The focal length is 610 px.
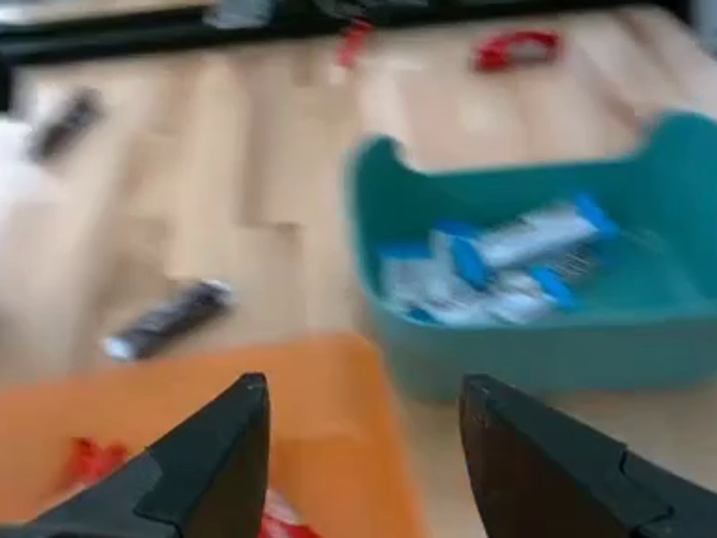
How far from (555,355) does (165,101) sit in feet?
1.381

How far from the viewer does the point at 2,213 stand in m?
0.433

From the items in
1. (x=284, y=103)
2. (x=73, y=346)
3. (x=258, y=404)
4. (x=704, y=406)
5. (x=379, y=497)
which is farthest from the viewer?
(x=284, y=103)

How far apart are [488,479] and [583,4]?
0.637m

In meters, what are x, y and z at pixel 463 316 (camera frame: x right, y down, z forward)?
(0.051, 0.024, 0.303)

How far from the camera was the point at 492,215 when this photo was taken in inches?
14.84

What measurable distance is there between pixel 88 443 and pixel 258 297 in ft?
0.439

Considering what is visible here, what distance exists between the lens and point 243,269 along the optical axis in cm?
38.3

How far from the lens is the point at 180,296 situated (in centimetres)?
35.4

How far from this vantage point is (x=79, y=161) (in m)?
0.477

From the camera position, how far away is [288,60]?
0.582 m

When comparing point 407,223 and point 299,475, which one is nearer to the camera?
point 299,475

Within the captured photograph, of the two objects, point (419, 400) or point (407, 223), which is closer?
point (419, 400)

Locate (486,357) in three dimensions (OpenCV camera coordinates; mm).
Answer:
(54, 38, 262)

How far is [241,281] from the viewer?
37.6 cm

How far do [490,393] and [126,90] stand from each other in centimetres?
55.0

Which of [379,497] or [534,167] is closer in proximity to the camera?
[379,497]

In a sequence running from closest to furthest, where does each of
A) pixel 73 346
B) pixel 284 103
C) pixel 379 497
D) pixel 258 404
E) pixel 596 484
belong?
pixel 596 484 < pixel 258 404 < pixel 379 497 < pixel 73 346 < pixel 284 103

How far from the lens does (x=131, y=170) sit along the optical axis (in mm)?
465

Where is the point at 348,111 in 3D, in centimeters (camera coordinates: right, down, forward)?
(-1.0, -13.1, 51.2)

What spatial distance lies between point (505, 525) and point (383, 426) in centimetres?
16.1

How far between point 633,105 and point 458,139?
14.6 cm

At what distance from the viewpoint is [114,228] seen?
0.416 m
